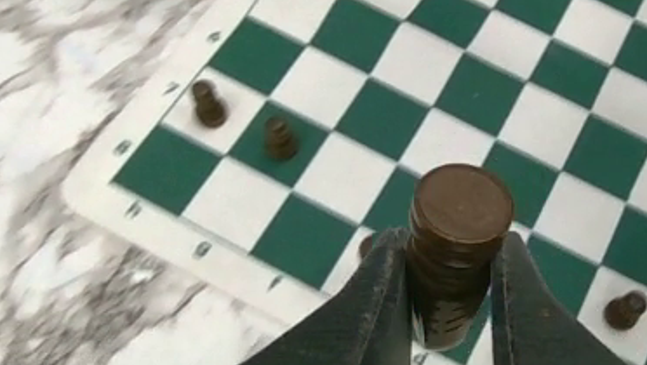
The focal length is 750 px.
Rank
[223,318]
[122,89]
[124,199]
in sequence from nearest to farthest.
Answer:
[223,318]
[124,199]
[122,89]

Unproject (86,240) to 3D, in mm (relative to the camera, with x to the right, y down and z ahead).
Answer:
(-103, 26, 372)

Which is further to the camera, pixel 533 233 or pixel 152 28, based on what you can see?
pixel 152 28

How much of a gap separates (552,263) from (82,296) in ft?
0.70

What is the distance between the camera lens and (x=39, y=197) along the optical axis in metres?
0.38

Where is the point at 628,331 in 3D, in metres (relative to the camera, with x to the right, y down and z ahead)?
(0.143, 0.071, 0.336)

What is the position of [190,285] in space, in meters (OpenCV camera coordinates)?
(-0.057, 0.046, 0.360)

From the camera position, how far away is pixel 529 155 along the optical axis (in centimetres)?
37.4

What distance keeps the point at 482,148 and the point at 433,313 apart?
0.828ft

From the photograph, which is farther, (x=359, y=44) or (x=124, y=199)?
(x=359, y=44)

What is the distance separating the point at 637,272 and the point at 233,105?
217mm

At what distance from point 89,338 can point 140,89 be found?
123 millimetres

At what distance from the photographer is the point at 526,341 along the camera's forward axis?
88 millimetres

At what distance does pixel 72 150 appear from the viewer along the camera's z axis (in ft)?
1.28

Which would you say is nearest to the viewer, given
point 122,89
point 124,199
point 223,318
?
point 223,318

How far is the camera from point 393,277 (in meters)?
0.12

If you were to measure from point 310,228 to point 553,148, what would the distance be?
0.13 m

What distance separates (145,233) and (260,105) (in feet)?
0.27

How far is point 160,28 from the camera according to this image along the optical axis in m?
0.42

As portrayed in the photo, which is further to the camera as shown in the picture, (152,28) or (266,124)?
(152,28)

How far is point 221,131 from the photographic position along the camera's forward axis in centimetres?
39.0

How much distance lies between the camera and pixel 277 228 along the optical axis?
14.47 inches

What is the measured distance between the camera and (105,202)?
14.85 inches
